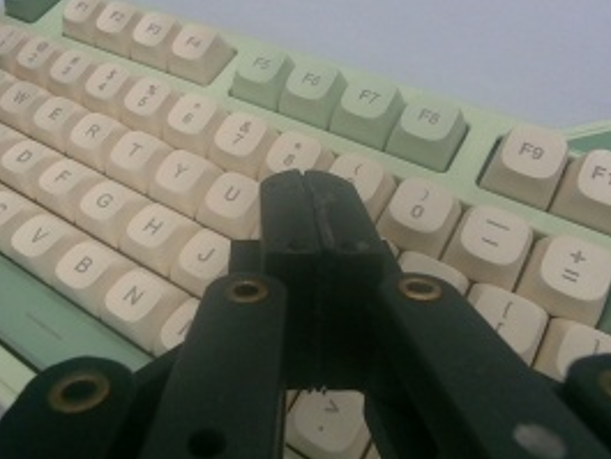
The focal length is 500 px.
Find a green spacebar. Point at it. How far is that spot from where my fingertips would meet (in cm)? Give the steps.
Where the fingertips would meet: pixel (305, 254), depth ≈ 11.2 cm
Green spacebar: pixel (28, 314), depth ≈ 12.9 cm
Ahead = object depth - fingertip depth = 12.9 - 11.2 = 1.7 cm
Right of the fingertips ≈ -7.0 cm
Down from the fingertips ≈ 1.7 cm
Straight-line distance = √(ahead² + right² + down²) = √(1.7² + (-7.0)² + 1.7²) = 7.4 cm
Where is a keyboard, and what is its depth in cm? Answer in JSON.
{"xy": [31, 199], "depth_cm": 16.0}
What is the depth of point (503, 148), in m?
0.131
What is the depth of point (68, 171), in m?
0.155
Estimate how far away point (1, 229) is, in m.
0.146
